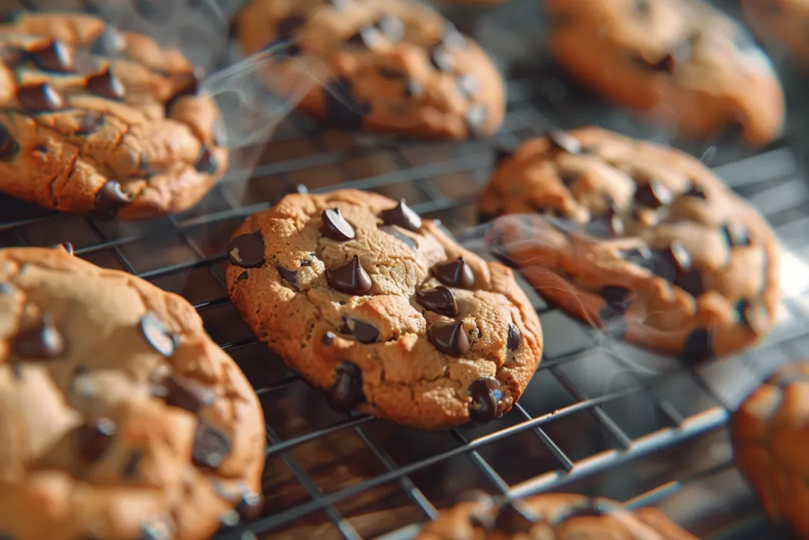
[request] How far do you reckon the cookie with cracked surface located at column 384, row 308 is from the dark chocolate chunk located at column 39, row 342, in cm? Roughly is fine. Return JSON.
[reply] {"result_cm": 7}
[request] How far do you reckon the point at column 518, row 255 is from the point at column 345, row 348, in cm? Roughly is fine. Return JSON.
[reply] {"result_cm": 6}
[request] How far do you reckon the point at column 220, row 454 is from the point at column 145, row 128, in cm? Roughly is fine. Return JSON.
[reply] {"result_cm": 10}
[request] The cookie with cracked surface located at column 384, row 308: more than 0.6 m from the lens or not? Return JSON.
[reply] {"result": false}
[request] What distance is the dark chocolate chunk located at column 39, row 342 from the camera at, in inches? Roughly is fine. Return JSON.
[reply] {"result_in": 9}
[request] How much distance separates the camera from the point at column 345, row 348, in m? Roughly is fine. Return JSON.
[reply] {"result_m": 0.25}
